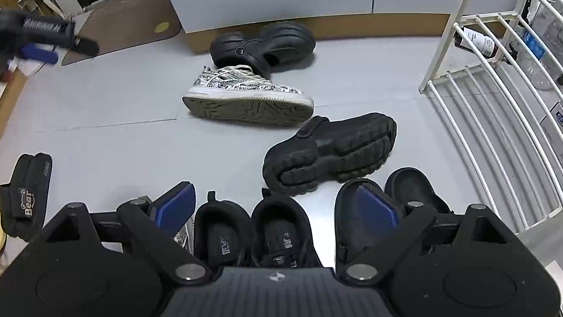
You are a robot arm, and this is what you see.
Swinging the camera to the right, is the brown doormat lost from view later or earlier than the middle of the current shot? earlier
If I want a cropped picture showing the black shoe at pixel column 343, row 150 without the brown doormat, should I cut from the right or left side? left
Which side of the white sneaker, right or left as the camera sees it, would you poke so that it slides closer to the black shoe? left
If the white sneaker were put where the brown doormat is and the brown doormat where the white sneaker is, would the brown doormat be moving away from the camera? no
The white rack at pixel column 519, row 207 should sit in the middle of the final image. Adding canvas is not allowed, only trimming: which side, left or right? left
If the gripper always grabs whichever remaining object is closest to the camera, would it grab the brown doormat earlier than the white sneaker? no
